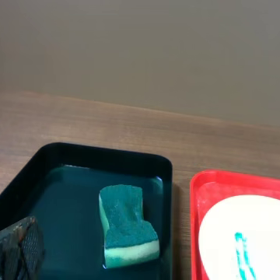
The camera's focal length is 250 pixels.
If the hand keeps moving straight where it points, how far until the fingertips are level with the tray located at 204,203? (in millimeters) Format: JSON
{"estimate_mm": 207}
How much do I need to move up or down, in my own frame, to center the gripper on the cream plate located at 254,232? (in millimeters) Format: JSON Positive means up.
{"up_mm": -171}
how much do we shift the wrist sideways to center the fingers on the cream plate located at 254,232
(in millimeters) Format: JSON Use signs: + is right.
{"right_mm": 107}
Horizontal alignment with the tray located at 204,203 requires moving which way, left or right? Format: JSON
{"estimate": "right"}
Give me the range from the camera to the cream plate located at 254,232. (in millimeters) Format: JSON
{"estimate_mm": 316}
